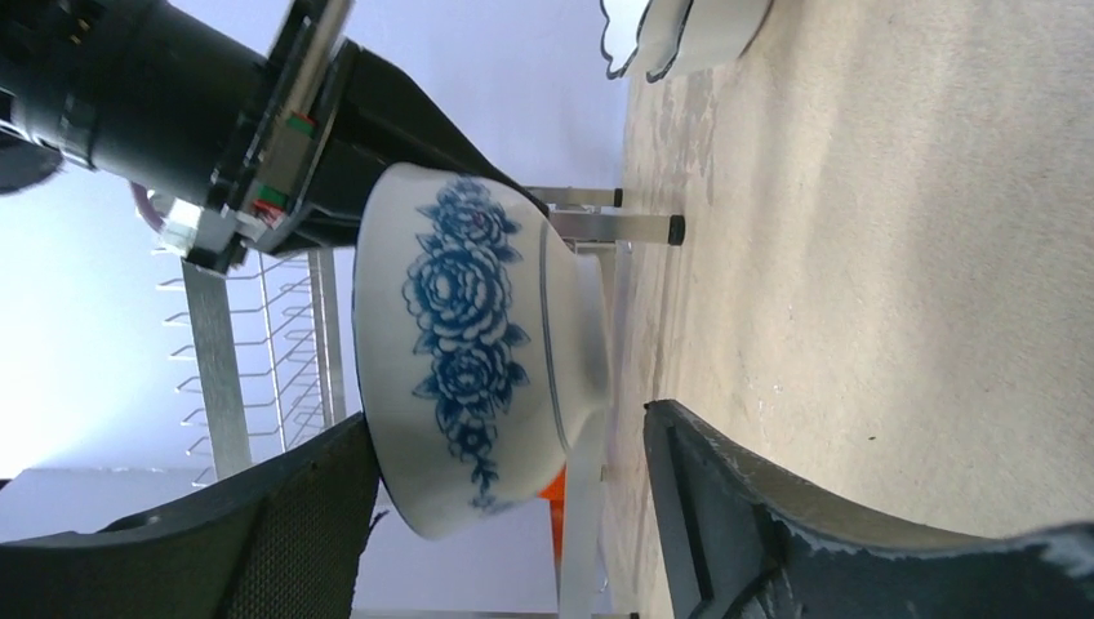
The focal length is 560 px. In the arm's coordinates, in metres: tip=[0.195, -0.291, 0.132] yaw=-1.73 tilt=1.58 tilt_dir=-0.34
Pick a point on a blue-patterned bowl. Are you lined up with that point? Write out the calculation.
Blue-patterned bowl: at (465, 348)
Where the gripper would land if lowered straight down: (591, 411)
Offset right in the image ~ 0.024 m, ignoring height (the point only appears left of the landing spot because of the viewpoint)
Offset up in the image ~ -0.005 m, ignoring height (the point only appears above the landing spot because of the viewpoint)
Image right, in the arm's axes = (cos(yaw), sin(yaw)) = (cos(-1.73), sin(-1.73)) = (-0.159, -0.987)
Image up, in the arm's axes = (-sin(yaw), cos(yaw)) = (0.987, -0.159)
Move = offset right * image right + offset up * image up = 0.024 * (-0.159, -0.987) + (-0.005) * (0.987, -0.159) = (-0.009, -0.023) m
Goal = tip + move = (0.195, -0.291) + (-0.009, -0.023) = (0.186, -0.314) m
Length of the move = sqrt((-0.009)**2 + (-0.023)**2) = 0.025 m
Lined up (within 0.02 m)? 0.025 >= 0.02, so no
